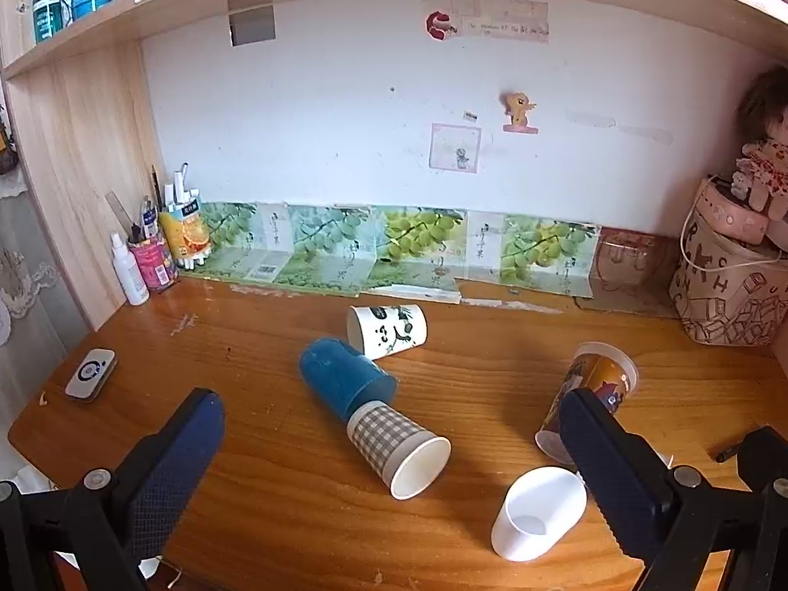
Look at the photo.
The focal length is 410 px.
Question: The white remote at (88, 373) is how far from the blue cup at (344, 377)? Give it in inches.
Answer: 15.3 inches

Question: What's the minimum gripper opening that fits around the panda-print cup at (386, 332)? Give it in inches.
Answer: 2.3 inches

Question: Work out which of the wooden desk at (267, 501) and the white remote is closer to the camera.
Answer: the wooden desk

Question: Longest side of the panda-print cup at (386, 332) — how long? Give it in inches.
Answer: 3.8 inches

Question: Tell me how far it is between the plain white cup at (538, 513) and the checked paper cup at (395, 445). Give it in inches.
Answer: 5.4 inches

